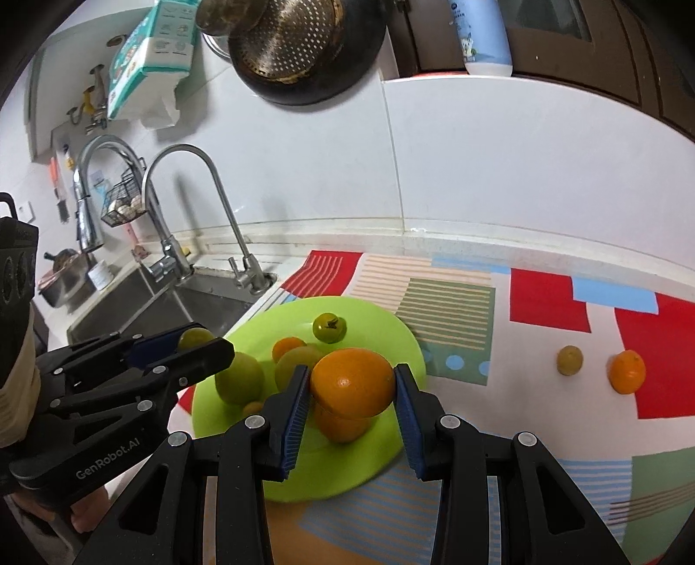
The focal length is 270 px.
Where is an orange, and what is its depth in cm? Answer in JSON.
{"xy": [353, 383], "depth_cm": 10.1}
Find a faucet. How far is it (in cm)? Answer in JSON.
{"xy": [252, 277], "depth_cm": 39.9}
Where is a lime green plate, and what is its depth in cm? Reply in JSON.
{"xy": [329, 470], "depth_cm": 16.0}
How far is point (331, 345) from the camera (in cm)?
26.9
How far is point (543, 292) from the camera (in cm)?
25.8
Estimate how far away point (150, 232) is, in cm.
74.0
